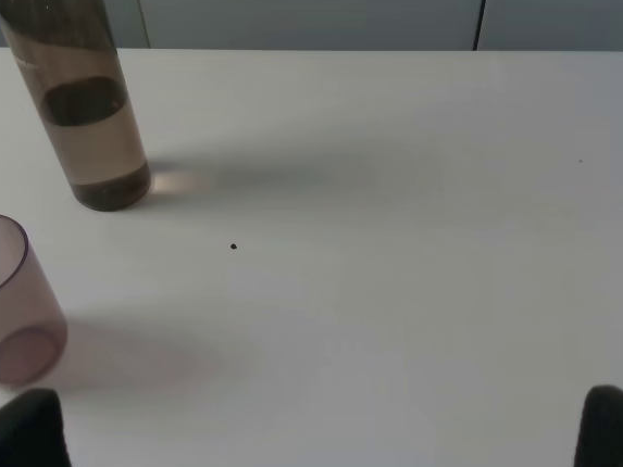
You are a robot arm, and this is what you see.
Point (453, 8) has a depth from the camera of 29.7 in.
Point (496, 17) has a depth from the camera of 29.8 in.
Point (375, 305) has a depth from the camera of 17.1 in.
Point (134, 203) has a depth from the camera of 19.8 in.
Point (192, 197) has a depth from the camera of 20.1 in.
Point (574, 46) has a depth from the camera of 30.6 in.
